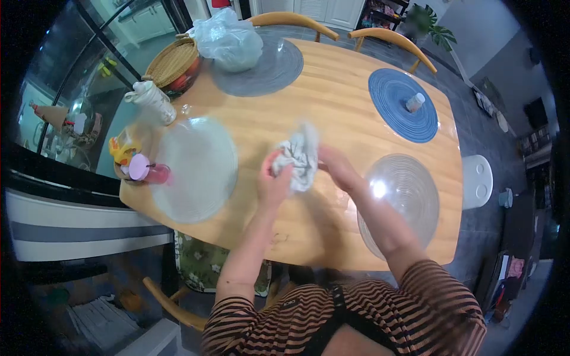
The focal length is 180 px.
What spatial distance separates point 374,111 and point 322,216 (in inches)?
15.59

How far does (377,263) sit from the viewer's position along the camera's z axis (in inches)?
17.07

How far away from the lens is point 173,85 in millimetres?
518

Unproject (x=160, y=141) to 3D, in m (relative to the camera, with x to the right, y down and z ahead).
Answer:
(-0.434, -0.129, 0.522)

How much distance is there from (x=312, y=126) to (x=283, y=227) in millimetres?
277

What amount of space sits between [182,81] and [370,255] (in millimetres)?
842

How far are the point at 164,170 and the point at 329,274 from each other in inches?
22.83

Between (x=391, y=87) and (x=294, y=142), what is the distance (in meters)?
0.533

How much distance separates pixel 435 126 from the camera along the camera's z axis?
540mm

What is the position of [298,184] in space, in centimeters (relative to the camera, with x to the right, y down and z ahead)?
(2.7, 1.3, 38.3)

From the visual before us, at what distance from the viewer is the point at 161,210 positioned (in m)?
0.500

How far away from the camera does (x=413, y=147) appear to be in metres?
0.517

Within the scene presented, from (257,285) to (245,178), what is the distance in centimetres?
55.9

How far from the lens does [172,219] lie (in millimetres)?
497

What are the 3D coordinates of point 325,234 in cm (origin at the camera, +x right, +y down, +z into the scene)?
(11.2, 15.8, 49.2)

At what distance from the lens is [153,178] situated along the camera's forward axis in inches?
19.63

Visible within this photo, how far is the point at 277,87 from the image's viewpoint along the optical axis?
0.554 m

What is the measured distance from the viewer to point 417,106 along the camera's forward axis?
1.675 feet
